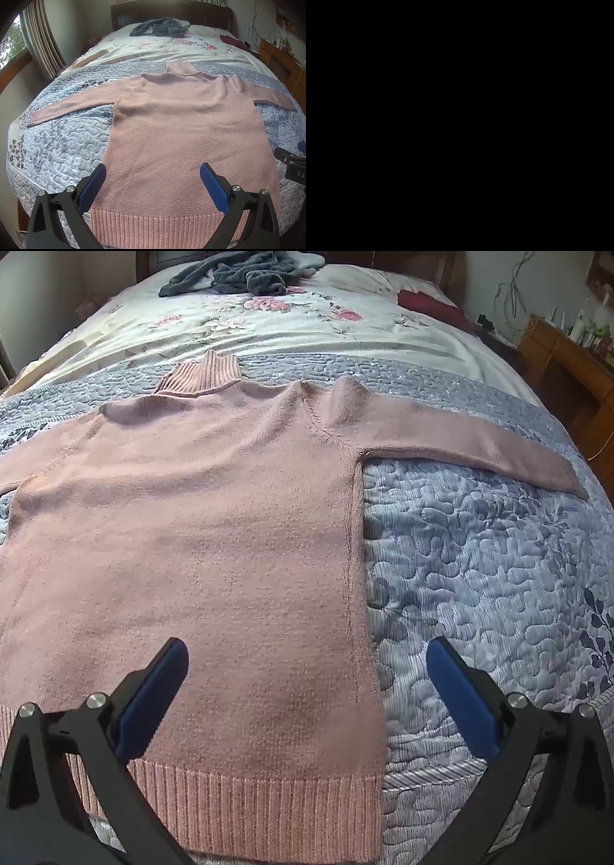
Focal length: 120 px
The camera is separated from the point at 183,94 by 35.3cm.
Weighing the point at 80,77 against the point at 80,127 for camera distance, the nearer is the point at 80,127.
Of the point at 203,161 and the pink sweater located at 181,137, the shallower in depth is the point at 203,161.
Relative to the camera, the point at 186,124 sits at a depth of 27.6cm.
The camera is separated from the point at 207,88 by 35.8cm.
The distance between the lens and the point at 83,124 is 28.4cm.
